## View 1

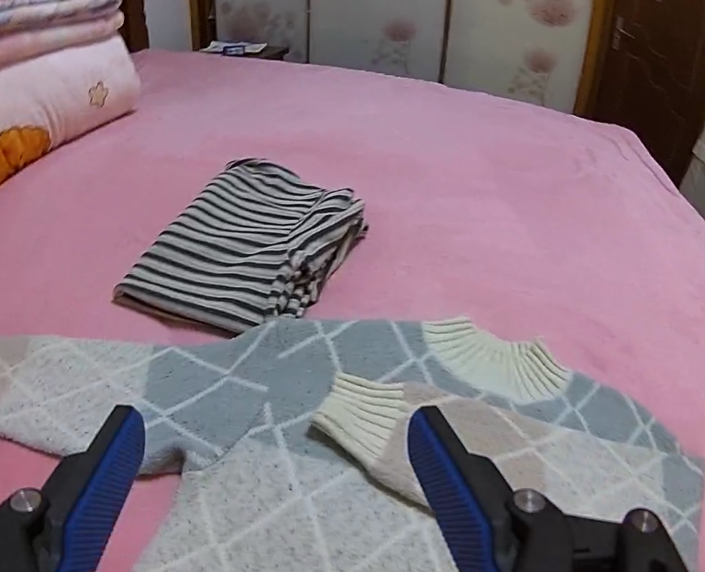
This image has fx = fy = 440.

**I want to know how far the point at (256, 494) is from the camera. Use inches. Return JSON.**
{"estimate_in": 11.6}

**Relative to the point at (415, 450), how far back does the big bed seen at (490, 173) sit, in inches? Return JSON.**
{"estimate_in": 27.8}

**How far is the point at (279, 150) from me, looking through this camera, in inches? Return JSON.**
{"estimate_in": 32.2}

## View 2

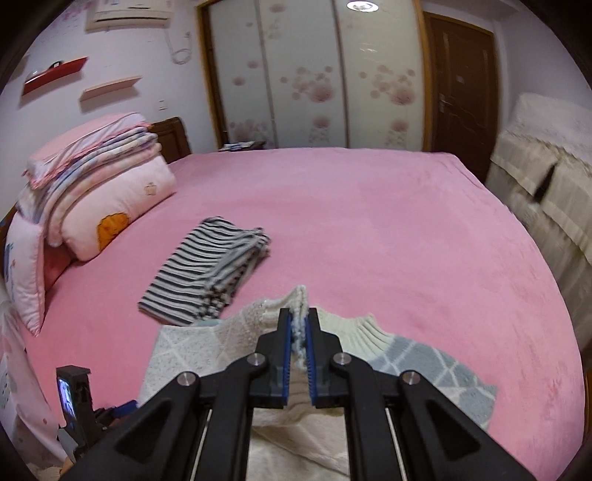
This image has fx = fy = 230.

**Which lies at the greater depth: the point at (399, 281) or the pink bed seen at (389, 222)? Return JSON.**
{"estimate": "pink bed seen at (389, 222)"}

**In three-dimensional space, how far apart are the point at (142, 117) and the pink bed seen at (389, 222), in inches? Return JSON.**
{"estimate_in": 43.9}

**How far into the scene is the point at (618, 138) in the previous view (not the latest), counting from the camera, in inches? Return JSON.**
{"estimate_in": 46.9}

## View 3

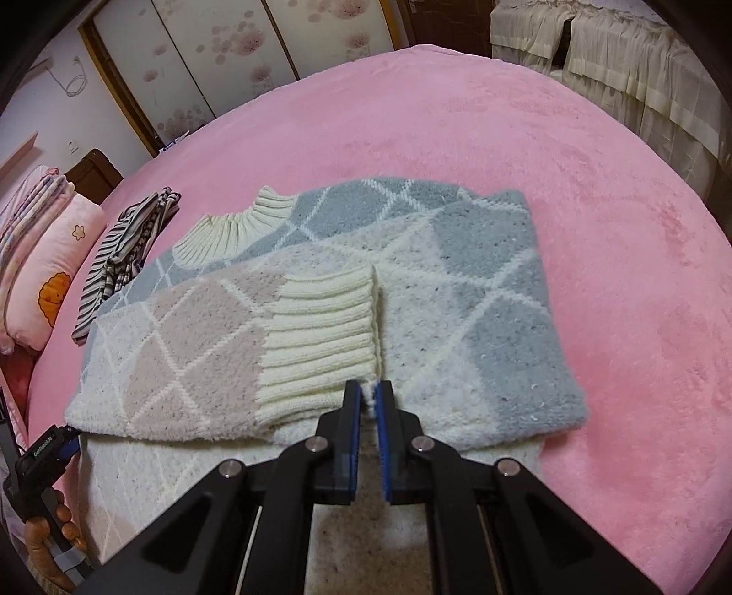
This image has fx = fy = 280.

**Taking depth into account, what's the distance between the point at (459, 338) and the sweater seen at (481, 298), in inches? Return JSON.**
{"estimate_in": 1.0}

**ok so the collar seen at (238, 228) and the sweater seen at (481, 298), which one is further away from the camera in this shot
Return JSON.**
{"estimate": "collar"}

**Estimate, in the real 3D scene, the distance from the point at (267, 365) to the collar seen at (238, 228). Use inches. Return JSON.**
{"estimate_in": 7.3}

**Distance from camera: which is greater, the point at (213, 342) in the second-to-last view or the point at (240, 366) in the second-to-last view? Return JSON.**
{"estimate": "point at (213, 342) in the second-to-last view"}

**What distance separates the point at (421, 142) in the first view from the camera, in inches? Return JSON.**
{"estimate_in": 36.1}

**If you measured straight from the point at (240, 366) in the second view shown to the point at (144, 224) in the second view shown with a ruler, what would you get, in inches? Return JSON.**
{"estimate_in": 36.8}

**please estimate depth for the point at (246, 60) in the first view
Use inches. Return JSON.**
{"estimate_in": 59.3}

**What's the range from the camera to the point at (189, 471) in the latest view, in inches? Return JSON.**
{"estimate_in": 5.2}

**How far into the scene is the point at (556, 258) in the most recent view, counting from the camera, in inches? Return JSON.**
{"estimate_in": 5.7}

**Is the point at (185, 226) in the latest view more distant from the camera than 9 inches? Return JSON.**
{"estimate": true}

